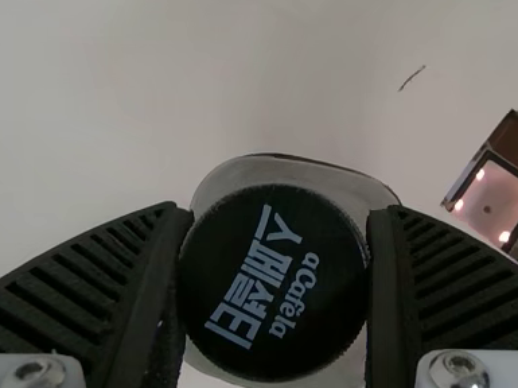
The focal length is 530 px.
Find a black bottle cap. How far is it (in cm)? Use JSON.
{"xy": [273, 259], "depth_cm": 10.3}
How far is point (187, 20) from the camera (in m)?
0.327
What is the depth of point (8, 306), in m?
0.084
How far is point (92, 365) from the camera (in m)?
0.076
